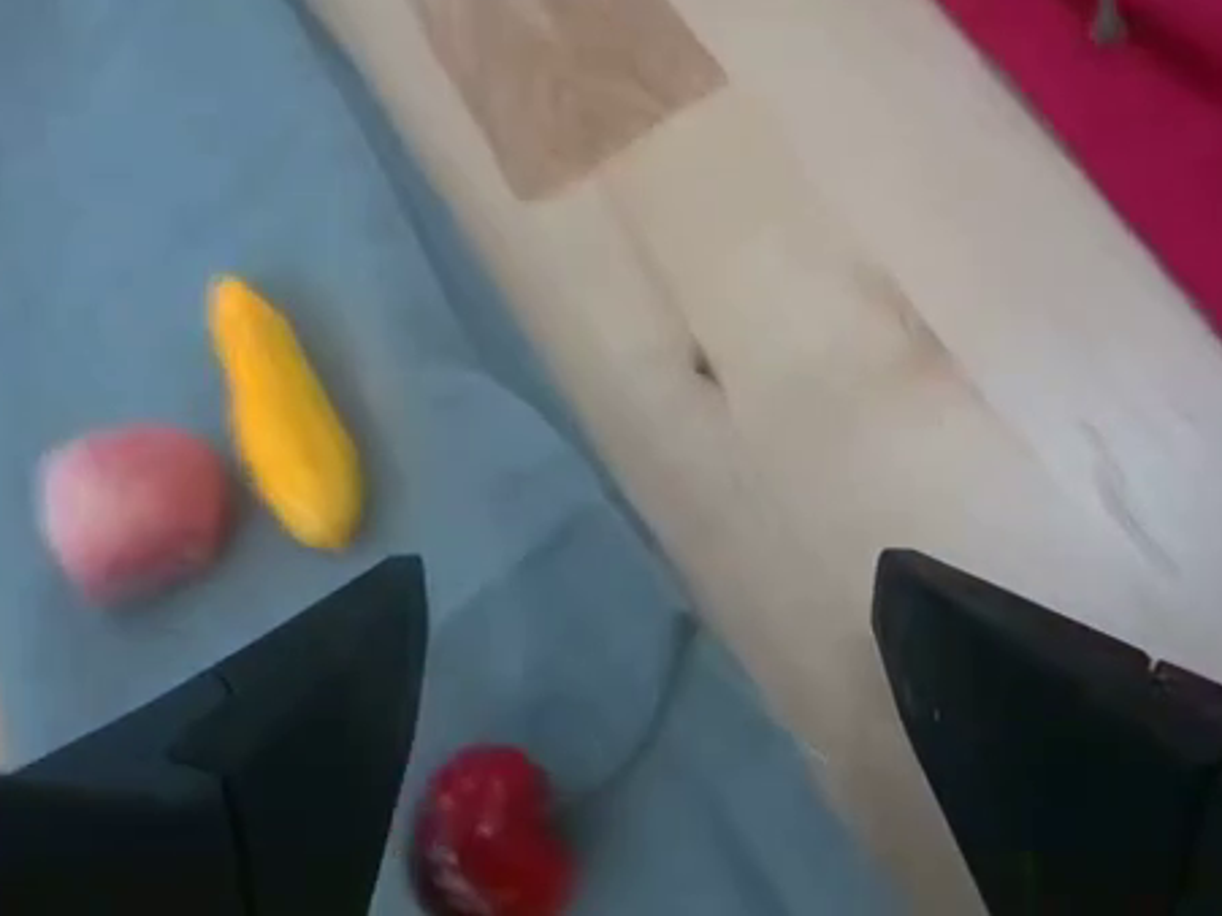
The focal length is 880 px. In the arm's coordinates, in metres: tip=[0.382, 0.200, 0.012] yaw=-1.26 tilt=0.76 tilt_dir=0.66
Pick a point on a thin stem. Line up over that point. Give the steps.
Thin stem: at (654, 719)
Spot straight below the gripper: (686, 604)
Gap right in the image ≈ -0.005 m
Gap up in the image ≈ -0.016 m
Image right, in the arm's axes = (cos(yaw), sin(yaw)) = (cos(-1.26), sin(-1.26)) = (0.306, -0.952)
Image up, in the arm's axes = (-sin(yaw), cos(yaw)) = (0.952, 0.306)
Move = gap right × image right + gap up × image up = -0.005 × (0.306, -0.952) + (-0.016) × (0.952, 0.306) = (-0.017, 0.000) m
New position = tip + move = (0.382, 0.200) + (-0.017, 0.000) = (0.365, 0.200) m
Length of the move = √((-0.017)² + 0.000²) = 0.017 m
Already lined up (within 0.02 m)? 0.017 < 0.02, so yes
